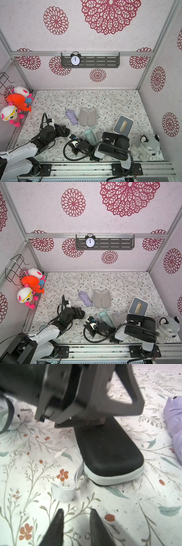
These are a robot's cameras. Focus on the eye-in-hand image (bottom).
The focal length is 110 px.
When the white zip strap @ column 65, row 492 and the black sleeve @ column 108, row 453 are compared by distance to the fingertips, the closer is the white zip strap.
